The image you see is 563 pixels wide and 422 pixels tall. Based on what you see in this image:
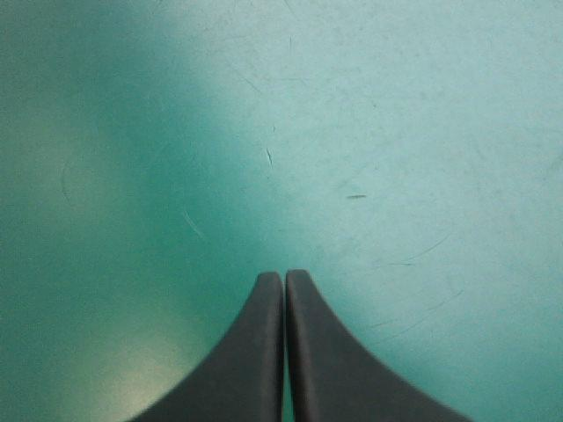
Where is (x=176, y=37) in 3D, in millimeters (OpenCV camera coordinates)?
(-59, -89, 255)

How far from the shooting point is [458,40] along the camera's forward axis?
240 mm

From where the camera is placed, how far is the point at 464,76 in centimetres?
23.4

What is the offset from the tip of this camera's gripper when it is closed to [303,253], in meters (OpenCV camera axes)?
(0.011, 0.001, 0.096)

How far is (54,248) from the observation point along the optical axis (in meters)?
0.227

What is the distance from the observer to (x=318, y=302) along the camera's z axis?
9.6cm

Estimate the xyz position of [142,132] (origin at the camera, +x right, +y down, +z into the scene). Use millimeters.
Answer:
(-75, -32, 241)

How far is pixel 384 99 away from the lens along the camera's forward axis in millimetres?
234

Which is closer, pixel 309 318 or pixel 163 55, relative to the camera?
pixel 309 318

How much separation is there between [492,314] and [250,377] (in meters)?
0.171

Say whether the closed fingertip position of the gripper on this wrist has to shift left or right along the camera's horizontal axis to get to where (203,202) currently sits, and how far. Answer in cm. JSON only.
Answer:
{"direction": "left", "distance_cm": 4.0}

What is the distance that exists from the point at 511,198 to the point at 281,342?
169mm

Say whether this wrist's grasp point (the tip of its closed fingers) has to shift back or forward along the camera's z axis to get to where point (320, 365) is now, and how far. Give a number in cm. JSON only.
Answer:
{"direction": "back", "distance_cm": 4.7}

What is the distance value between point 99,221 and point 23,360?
0.246ft

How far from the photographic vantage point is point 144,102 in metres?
0.246

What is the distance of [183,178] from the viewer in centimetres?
23.2

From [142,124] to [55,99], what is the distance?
54 millimetres

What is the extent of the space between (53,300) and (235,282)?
0.092 meters

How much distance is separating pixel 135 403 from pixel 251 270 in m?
0.081

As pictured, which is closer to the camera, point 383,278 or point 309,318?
point 309,318

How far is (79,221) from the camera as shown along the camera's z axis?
0.230 metres

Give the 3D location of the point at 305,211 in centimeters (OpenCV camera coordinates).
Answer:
(1.4, 1.1, 22.2)

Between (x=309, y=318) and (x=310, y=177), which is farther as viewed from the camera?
(x=310, y=177)

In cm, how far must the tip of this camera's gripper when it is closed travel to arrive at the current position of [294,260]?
9.6

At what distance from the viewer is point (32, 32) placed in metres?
0.265
